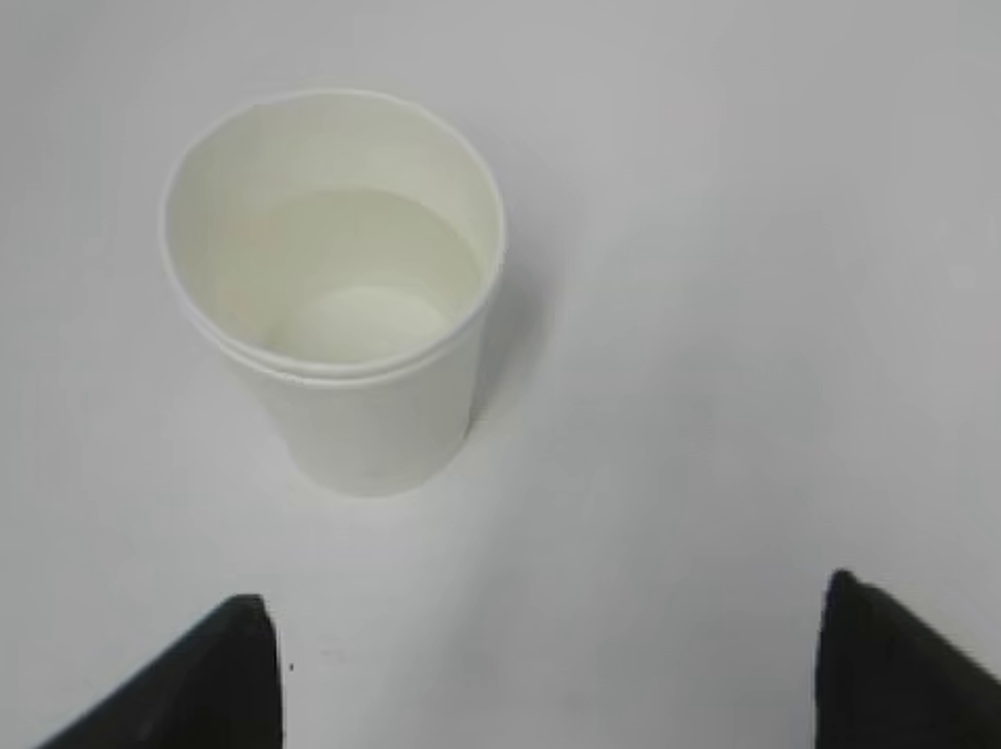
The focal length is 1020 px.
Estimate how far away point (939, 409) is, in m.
0.313
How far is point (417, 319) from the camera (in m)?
0.297
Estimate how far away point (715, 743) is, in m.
0.265
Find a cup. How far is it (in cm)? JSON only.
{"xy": [334, 233], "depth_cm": 27.6}
